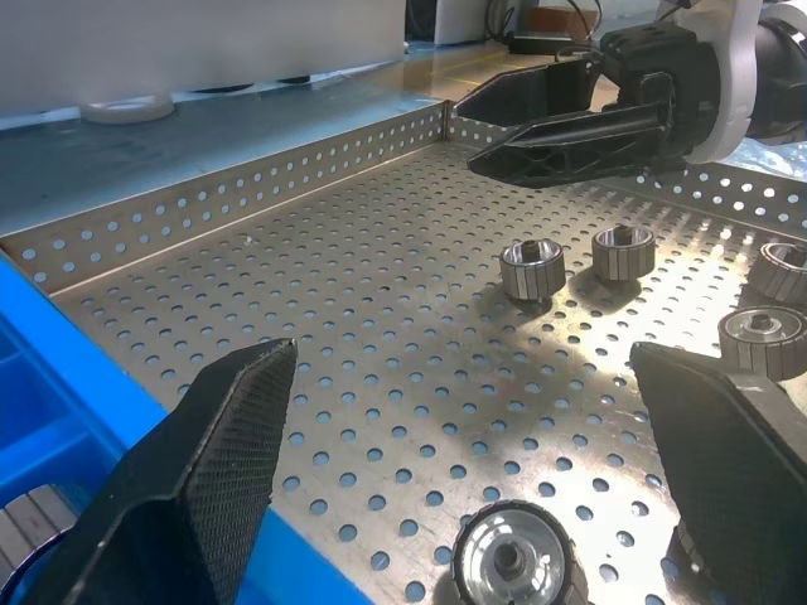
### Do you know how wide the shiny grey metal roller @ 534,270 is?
about 3.4 centimetres

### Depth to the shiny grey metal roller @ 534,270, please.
about 27.4 centimetres

